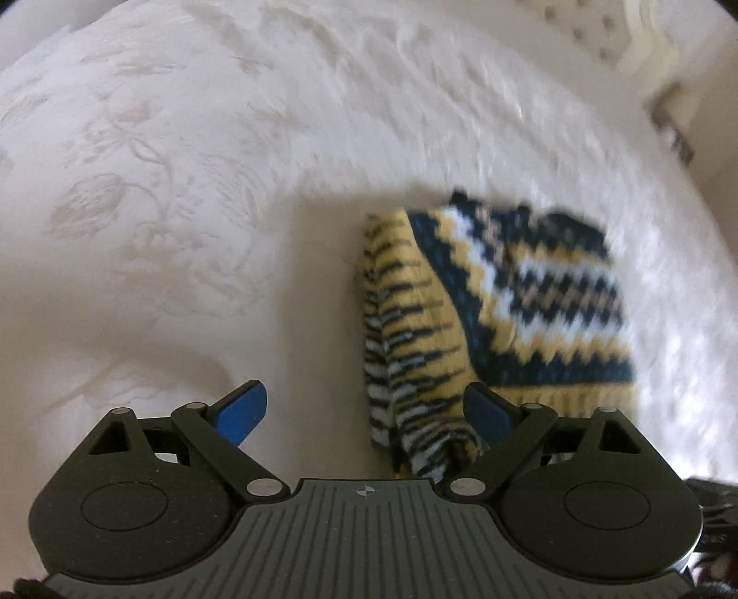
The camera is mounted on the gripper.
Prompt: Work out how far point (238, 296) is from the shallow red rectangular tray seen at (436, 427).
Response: Shallow red rectangular tray not found.

Prompt: Need depth of point (224, 255) from the camera.
Response: 0.178m.

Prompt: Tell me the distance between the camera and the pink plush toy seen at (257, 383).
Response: Not in view.

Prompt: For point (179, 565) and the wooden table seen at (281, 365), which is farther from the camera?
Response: Not found.

Prompt: Do you see a cream bedspread anywhere? Answer yes or no.
Response: Yes.

